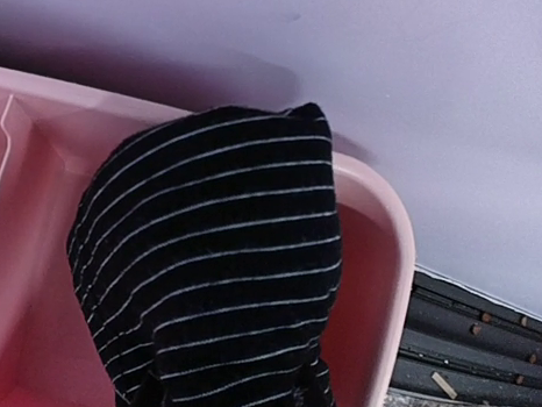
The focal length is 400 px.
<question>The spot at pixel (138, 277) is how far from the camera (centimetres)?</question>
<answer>About 7.3 cm.</answer>
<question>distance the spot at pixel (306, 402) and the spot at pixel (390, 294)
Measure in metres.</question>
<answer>About 0.044 m.</answer>
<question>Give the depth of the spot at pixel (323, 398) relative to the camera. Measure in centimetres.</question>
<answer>About 7.8 cm.</answer>
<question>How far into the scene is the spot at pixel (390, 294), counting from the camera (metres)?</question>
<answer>About 0.108 m.</answer>
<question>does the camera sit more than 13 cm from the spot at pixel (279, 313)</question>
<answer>No.</answer>
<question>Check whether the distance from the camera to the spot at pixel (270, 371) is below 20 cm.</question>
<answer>Yes.</answer>
